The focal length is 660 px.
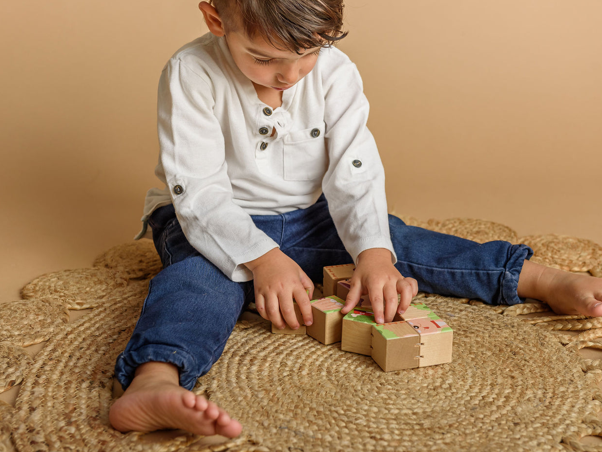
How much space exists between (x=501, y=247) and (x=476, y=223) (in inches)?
16.9

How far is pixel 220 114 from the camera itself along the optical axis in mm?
1131

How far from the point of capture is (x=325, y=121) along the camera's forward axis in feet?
3.97

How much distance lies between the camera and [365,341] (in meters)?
0.98

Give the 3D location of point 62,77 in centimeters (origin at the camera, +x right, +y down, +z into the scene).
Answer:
(-69, -43, 191)

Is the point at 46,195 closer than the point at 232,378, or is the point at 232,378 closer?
the point at 232,378

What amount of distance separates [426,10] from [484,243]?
1.07m

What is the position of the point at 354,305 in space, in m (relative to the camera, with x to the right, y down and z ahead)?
(0.08, 0.12, 1.01)

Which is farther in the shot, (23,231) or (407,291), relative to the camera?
(23,231)

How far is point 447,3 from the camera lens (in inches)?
79.4

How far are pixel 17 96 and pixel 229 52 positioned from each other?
104 cm

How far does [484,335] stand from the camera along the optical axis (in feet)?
3.46

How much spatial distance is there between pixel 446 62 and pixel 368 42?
251mm

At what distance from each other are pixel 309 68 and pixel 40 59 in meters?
1.19

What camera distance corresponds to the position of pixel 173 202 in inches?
42.9

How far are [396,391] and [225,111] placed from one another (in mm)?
550

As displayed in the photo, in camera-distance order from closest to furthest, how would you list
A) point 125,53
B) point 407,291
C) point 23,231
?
point 407,291, point 23,231, point 125,53

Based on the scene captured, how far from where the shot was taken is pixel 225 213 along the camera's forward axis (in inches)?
42.3

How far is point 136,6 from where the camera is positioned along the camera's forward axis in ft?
6.46

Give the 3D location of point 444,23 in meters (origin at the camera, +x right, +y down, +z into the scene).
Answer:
(0.44, -0.63, 2.02)

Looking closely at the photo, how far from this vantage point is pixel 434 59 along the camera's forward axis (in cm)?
203

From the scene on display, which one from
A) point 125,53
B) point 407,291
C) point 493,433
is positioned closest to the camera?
point 493,433

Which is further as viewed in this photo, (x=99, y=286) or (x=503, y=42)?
(x=503, y=42)
